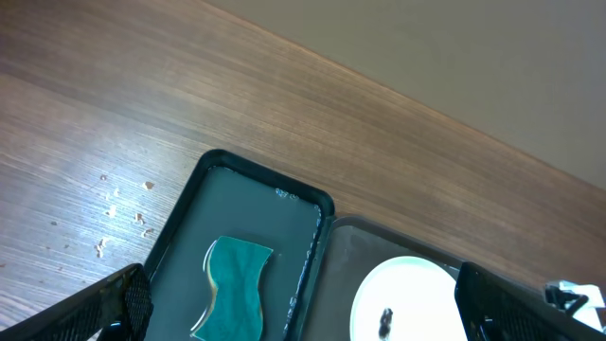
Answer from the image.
**Question:** Relative to the gripper in the camera image, which side does the green sponge at pixel (x=232, y=322) leave unoccupied, left or right?
(A) left
(B) right
**Answer:** B

**Question:** If the gripper moved a little to the left in this view, would it get closer to the green sponge at pixel (x=232, y=322)?
(A) yes
(B) no
**Answer:** A

